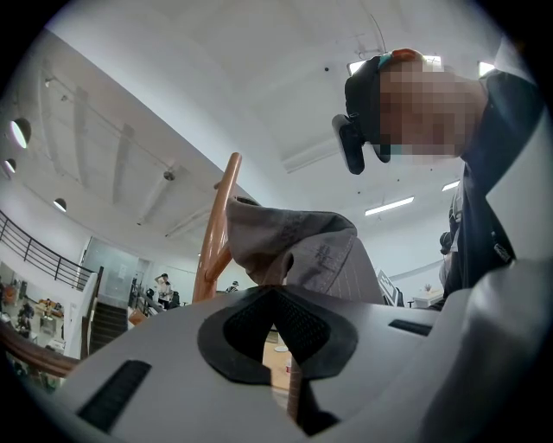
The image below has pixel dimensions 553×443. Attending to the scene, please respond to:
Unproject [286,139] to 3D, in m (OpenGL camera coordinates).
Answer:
(0.159, 1.163, -1.677)

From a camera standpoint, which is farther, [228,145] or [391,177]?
[391,177]

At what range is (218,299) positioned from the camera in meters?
0.076

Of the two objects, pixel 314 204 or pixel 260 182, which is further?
pixel 314 204

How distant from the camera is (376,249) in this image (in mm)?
2792

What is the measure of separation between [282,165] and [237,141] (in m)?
1.011

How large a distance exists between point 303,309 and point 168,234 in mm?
5688

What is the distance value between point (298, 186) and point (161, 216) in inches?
160.87

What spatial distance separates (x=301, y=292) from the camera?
89mm

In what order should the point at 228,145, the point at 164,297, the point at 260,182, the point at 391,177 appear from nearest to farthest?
the point at 228,145 → the point at 260,182 → the point at 391,177 → the point at 164,297

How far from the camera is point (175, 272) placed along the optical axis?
12.956 feet

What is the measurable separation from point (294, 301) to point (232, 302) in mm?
40

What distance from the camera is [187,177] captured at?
7.246ft

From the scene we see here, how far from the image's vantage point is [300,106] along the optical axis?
129.2cm

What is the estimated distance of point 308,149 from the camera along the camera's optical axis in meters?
1.740

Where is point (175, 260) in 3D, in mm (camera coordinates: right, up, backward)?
(-3732, -1493, -4088)

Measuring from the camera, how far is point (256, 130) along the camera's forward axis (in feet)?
4.788
